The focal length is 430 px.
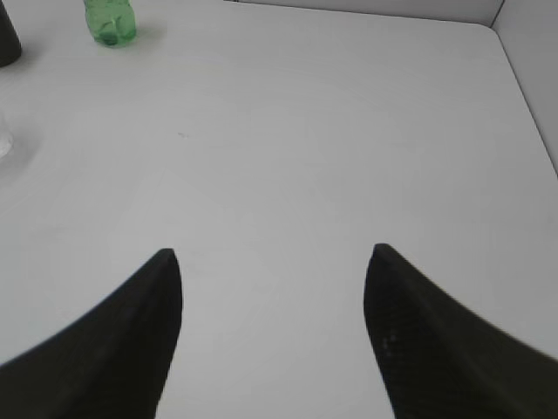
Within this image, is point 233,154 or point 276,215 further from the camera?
point 233,154

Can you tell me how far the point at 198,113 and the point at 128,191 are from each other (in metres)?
0.129

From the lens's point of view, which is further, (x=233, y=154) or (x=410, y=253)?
(x=233, y=154)

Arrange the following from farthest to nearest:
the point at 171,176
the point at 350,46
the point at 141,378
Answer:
the point at 350,46, the point at 171,176, the point at 141,378

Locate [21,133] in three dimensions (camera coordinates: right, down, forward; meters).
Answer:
(-0.278, -0.065, 0.462)

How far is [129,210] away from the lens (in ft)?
1.330

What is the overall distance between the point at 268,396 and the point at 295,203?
176mm

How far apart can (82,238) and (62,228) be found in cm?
2.3

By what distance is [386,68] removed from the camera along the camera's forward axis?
0.565 metres

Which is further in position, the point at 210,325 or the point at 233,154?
the point at 233,154

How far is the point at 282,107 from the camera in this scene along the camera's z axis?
1.664ft

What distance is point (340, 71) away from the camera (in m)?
0.556

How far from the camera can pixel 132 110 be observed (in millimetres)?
492

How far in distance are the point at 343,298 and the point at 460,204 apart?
0.533 feet

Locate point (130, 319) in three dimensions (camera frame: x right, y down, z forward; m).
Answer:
(-0.029, 0.024, 0.083)

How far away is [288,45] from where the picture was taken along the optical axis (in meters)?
0.587

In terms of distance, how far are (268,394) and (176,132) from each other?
28.8 centimetres

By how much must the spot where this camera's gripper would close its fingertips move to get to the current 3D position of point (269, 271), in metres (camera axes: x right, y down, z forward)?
(-0.008, 0.043, 0.251)

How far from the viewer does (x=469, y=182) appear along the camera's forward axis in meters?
0.446

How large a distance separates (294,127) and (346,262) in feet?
0.587

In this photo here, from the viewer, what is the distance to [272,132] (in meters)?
0.480

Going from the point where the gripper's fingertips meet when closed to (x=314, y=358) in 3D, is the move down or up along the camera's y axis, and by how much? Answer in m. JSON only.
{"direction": "down", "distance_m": 0.101}

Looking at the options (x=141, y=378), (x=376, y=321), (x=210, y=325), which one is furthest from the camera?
(x=210, y=325)

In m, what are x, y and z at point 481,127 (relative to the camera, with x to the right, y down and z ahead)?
(0.234, -0.077, 0.502)

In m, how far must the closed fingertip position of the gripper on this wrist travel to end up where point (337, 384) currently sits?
0.233

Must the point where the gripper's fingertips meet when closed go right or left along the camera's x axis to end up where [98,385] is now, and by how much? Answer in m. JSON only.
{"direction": "left", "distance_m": 0.027}

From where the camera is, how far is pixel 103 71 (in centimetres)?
53.4
